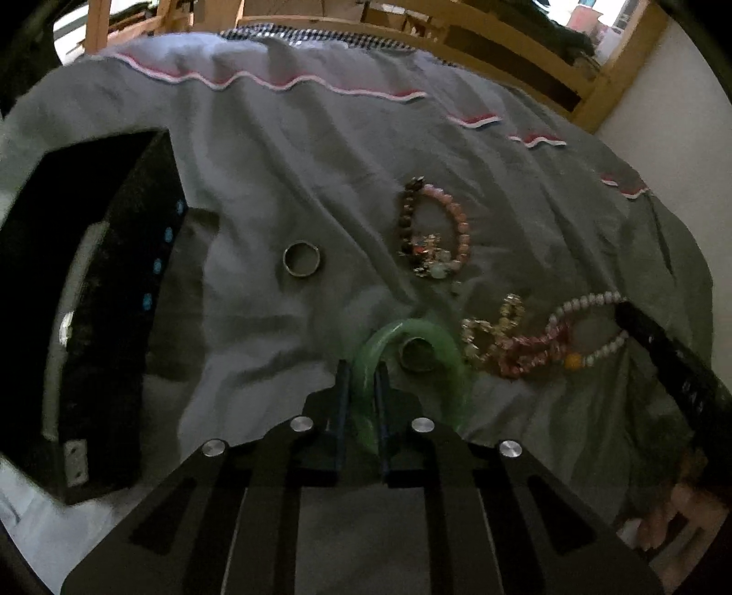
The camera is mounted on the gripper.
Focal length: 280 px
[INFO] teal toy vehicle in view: 0.
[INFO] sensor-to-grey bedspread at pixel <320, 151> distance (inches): 6.9
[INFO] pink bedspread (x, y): Not in frame.
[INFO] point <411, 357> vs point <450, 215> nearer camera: point <411, 357>
